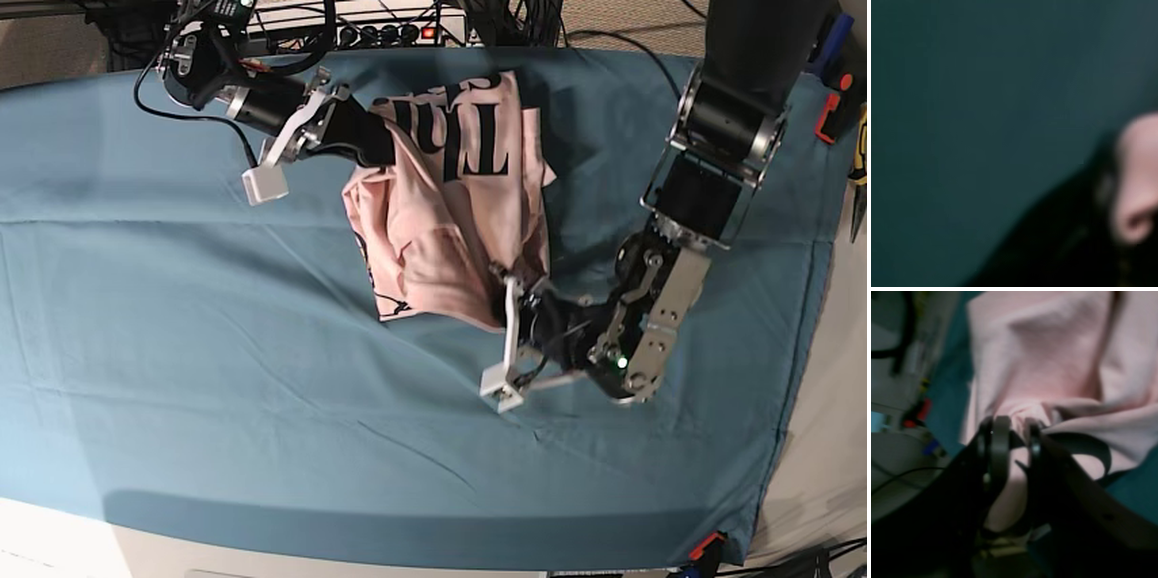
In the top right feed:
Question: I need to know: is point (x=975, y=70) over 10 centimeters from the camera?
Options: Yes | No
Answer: Yes

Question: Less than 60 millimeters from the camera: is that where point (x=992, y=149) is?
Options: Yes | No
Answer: No

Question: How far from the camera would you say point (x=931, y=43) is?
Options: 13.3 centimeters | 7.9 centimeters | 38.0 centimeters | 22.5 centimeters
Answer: 13.3 centimeters

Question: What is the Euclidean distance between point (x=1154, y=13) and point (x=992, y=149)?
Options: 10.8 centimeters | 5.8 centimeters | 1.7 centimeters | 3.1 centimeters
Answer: 5.8 centimeters

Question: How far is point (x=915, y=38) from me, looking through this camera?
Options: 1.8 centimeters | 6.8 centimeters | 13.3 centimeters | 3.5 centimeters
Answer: 13.3 centimeters

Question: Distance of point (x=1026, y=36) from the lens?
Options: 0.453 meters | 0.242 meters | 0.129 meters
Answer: 0.129 meters

